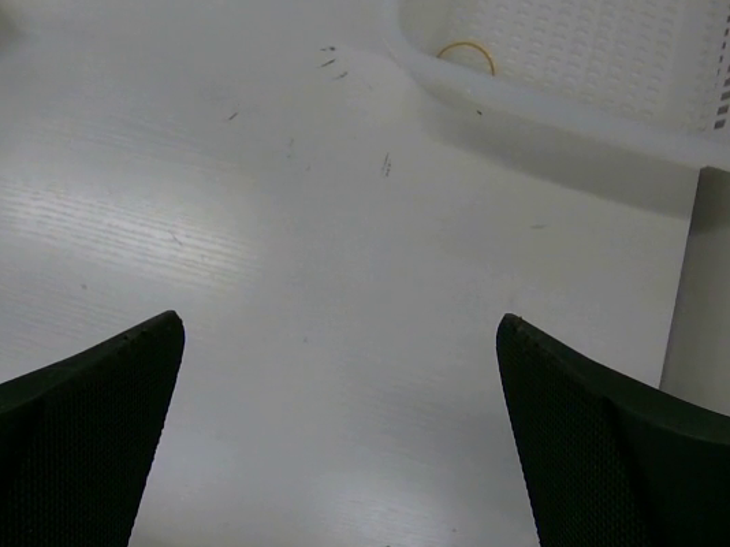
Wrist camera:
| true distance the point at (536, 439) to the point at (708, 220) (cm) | 38.9 |
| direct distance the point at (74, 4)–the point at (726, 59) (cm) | 47.4 |
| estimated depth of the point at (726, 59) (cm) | 37.6 |
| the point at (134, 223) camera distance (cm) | 37.7 |
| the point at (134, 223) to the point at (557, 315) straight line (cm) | 31.0 |
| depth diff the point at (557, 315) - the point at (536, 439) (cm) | 27.4 |
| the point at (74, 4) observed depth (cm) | 38.3 |
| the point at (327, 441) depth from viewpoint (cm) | 37.6 |
